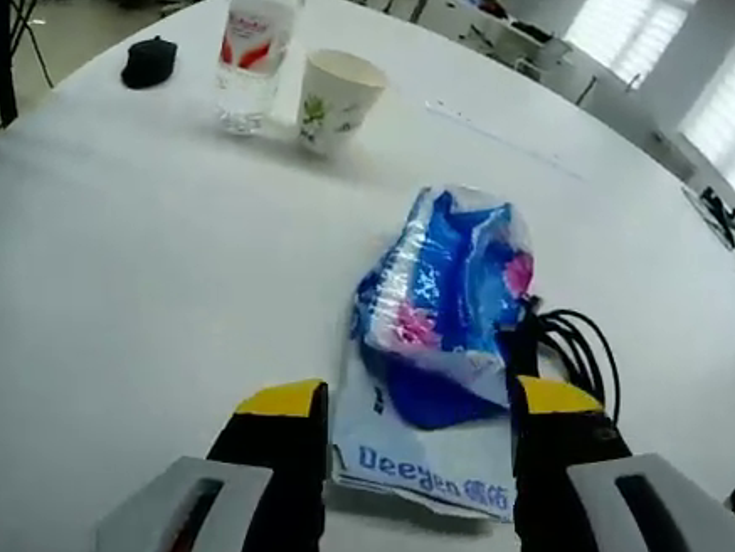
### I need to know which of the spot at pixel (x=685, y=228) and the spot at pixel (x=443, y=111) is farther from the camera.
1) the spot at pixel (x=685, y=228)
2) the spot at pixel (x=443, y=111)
1) the spot at pixel (x=685, y=228)

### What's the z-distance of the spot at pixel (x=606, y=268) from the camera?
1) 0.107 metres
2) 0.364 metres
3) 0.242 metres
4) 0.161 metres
2) 0.364 metres

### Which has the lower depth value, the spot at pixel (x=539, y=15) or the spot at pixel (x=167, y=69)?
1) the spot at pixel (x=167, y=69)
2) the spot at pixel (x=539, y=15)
1) the spot at pixel (x=167, y=69)

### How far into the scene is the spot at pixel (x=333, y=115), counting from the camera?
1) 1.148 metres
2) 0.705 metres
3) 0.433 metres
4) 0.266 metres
4) 0.266 metres

